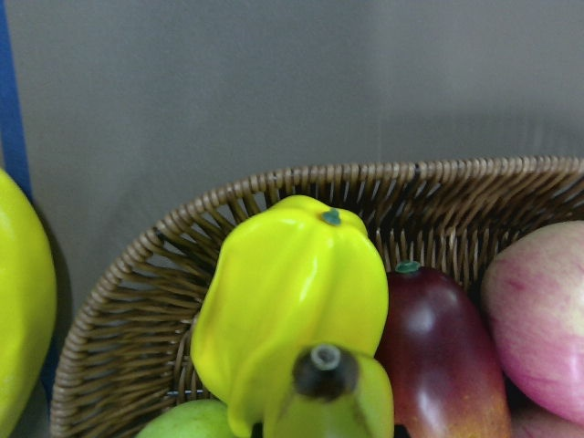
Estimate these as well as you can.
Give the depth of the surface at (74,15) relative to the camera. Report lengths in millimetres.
About 179 millimetres
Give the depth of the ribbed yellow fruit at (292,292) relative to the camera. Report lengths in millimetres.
About 137 millimetres
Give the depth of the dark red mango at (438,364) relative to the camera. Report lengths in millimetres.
About 160 millimetres
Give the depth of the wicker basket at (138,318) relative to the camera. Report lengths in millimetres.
About 187 millimetres
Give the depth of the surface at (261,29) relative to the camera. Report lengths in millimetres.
About 189 millimetres
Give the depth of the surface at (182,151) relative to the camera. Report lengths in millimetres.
About 196 millimetres
